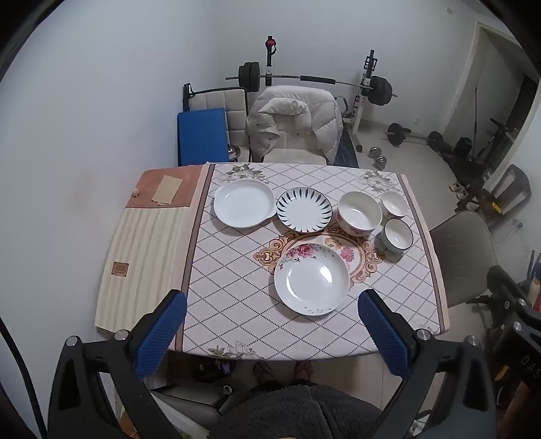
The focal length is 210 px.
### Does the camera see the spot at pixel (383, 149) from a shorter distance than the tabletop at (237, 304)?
Nope

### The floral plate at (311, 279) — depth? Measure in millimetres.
Depth: 557 mm.

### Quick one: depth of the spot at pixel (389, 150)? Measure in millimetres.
I'd estimate 2039 mm.

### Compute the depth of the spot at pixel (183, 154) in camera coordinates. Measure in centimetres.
It's about 110.0 cm away.

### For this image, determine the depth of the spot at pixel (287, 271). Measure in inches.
Its depth is about 22.2 in.

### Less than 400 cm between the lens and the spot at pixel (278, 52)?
Yep

